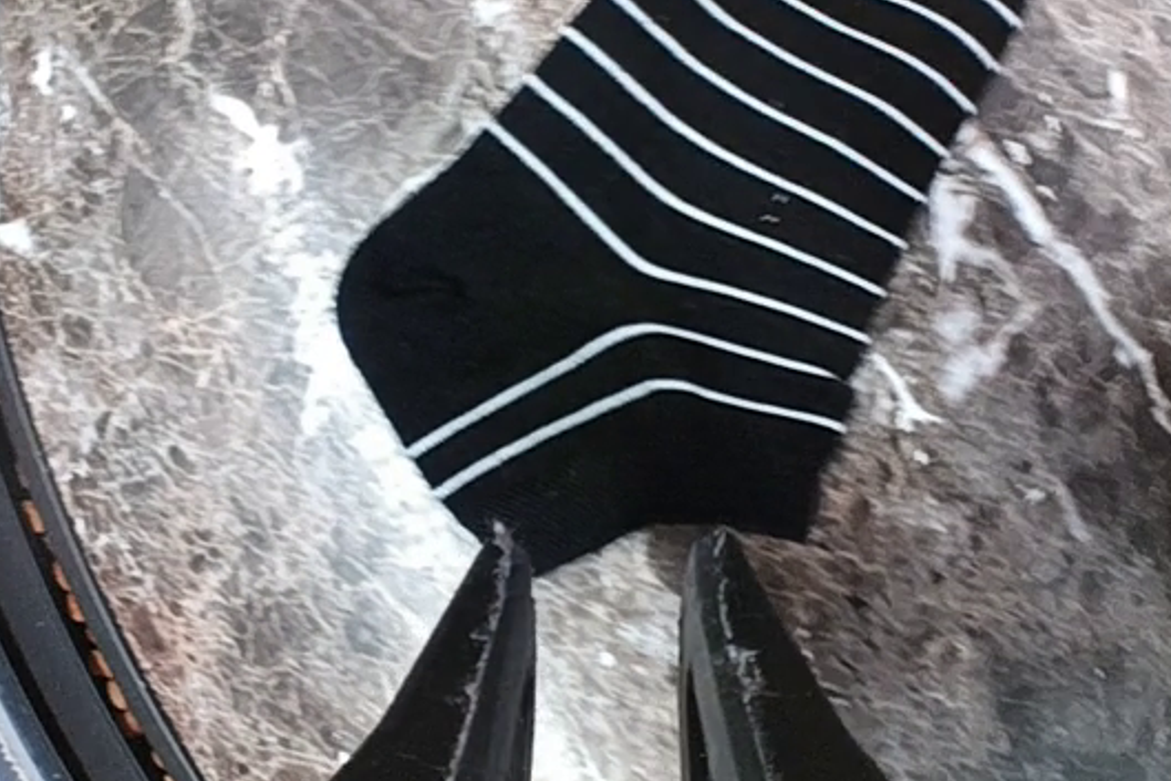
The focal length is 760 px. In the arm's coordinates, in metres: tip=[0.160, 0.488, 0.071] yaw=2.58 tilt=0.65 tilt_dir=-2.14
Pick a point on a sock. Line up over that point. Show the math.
Sock: at (607, 337)
Spot straight below the gripper: (608, 490)
Offset right in the image: about -0.001 m
Offset up in the image: about 0.028 m
Image right, in the arm's axes = (cos(yaw), sin(yaw)) = (cos(2.58), sin(2.58)) = (-0.846, 0.533)
Image up, in the arm's axes = (-sin(yaw), cos(yaw)) = (-0.533, -0.846)
Move = offset right * image right + offset up * image up = -0.001 * (-0.846, 0.533) + 0.028 * (-0.533, -0.846) = (-0.014, -0.024) m
Target = tip + move = (0.160, 0.488) + (-0.014, -0.024) = (0.146, 0.464) m
Length of the move = sqrt((-0.014)^2 + (-0.024)^2) = 0.028 m
Already lined up (within 0.02 m)? 0.028 >= 0.02, so no
